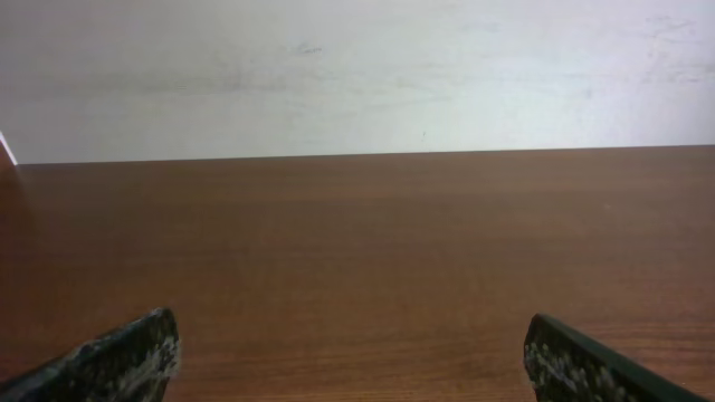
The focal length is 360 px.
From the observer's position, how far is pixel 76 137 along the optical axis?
0.599 meters

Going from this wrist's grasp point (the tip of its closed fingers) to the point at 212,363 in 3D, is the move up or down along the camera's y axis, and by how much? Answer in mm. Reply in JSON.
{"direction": "down", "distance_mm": 92}

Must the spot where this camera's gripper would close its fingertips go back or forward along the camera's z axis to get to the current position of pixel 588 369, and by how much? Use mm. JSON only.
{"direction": "back", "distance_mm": 23}

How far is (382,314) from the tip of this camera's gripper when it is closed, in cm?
23.4

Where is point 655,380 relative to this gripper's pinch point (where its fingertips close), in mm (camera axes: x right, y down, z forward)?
(52, -3, -33)

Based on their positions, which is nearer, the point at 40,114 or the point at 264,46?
the point at 264,46

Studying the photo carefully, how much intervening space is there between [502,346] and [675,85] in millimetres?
590

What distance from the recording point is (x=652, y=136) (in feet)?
2.076

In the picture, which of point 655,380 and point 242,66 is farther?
point 242,66

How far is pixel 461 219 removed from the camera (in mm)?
449

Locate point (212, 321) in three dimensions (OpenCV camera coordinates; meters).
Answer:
(-0.127, 0.104, 0.316)

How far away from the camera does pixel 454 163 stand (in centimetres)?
59.0

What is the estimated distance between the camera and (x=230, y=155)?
624mm

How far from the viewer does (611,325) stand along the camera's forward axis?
11.99 inches

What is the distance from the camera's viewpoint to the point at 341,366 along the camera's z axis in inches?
10.86

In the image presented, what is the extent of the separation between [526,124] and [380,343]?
48.5 centimetres

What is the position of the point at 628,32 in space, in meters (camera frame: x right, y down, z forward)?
(0.411, -0.257, 0.546)

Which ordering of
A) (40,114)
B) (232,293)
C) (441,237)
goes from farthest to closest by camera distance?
(40,114), (441,237), (232,293)

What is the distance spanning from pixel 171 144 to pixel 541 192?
1.927 ft

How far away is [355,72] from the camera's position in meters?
0.562

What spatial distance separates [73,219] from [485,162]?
1.960ft

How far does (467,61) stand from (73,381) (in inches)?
23.54

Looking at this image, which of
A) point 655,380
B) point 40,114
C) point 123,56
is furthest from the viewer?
point 40,114

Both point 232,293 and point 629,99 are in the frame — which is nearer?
point 232,293

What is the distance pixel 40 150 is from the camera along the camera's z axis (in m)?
0.607

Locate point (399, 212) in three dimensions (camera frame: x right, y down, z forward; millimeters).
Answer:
(52, 14, 464)

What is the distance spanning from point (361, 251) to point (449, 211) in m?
0.139
